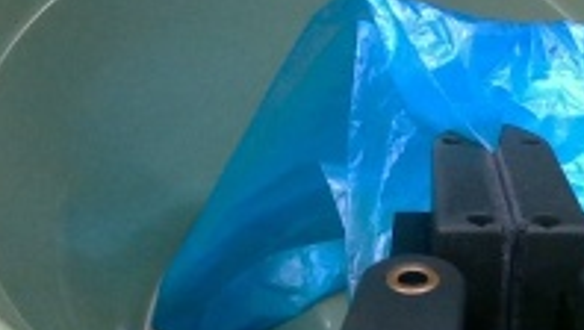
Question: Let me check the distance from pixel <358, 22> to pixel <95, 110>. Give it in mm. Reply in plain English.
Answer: The estimated distance from pixel <95, 110> to pixel <358, 22> is 126 mm.

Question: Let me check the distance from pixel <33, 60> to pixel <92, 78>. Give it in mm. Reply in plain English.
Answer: The estimated distance from pixel <92, 78> to pixel <33, 60> is 27 mm.

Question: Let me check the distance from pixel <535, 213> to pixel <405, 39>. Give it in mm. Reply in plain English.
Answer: The estimated distance from pixel <405, 39> to pixel <535, 213> is 75 mm.

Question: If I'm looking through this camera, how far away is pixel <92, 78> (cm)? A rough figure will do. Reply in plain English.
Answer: The depth of pixel <92, 78> is 24 cm.

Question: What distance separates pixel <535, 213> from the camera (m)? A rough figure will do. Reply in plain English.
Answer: The depth of pixel <535, 213> is 0.08 m.

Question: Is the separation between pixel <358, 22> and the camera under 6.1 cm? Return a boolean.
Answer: false

